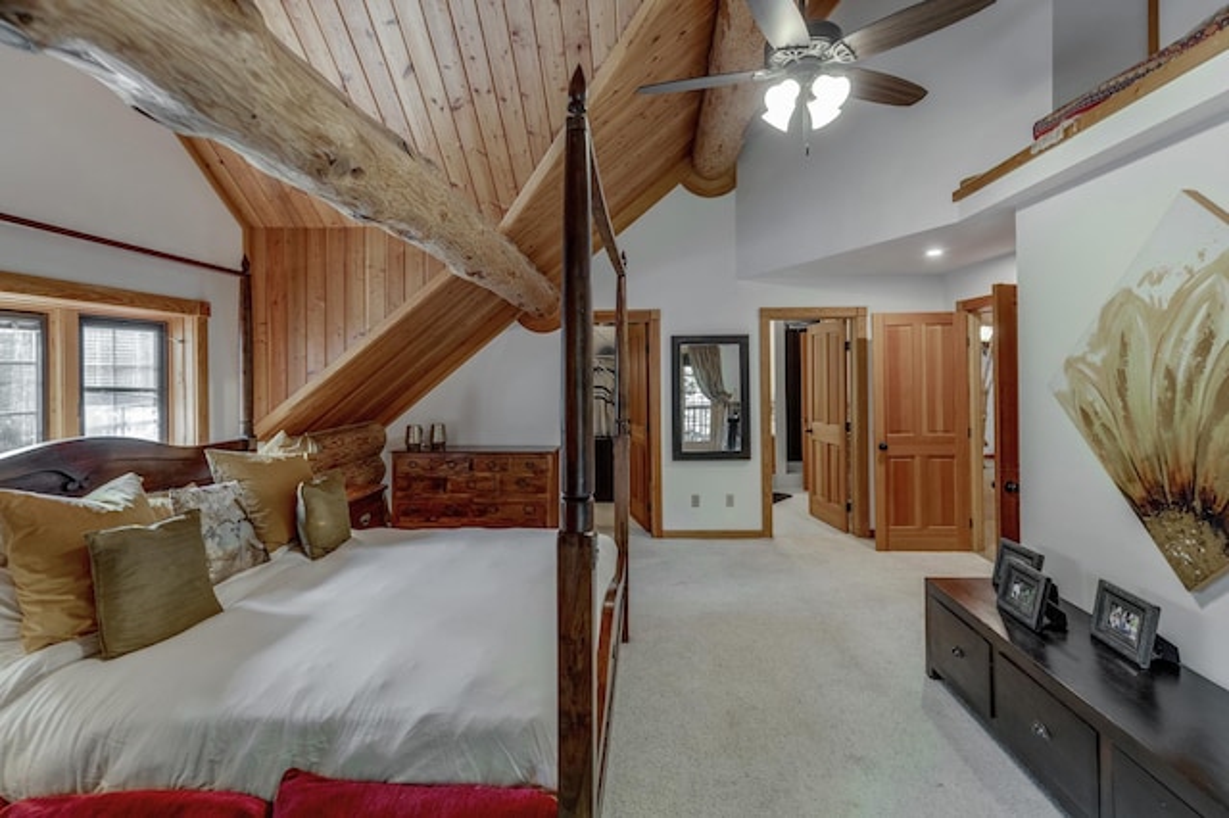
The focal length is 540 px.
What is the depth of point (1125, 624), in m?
1.881
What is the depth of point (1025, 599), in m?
2.193
